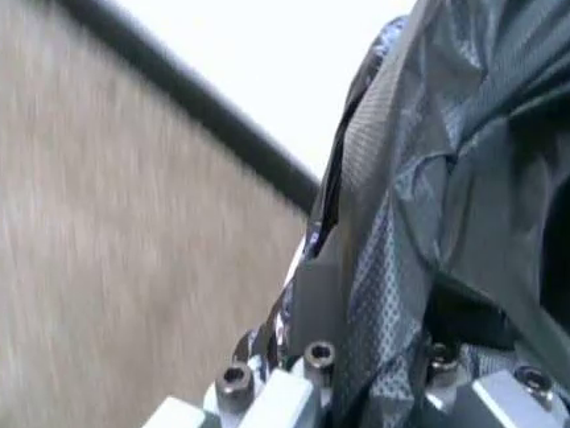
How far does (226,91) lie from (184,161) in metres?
0.080

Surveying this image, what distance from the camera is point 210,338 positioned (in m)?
0.457

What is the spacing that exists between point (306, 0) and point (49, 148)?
0.893 feet

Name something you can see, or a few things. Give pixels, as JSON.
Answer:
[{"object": "bag", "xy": [531, 156]}]

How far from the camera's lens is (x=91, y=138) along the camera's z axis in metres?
0.466

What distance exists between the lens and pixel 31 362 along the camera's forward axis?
36.3cm

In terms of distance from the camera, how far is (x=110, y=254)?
432 mm

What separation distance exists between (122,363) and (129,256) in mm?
83

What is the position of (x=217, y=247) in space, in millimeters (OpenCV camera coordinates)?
(-77, 30, 503)

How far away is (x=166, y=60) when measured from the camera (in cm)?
49.5

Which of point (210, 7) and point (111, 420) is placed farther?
point (210, 7)

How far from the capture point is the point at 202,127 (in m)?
0.540

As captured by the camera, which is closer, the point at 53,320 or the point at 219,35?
the point at 53,320

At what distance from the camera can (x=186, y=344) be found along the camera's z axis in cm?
44.2

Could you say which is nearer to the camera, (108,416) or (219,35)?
(108,416)

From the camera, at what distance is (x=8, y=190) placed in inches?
15.87

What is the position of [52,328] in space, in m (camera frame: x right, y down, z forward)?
(-0.201, 0.075, 0.381)

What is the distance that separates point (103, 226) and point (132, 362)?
0.107 metres
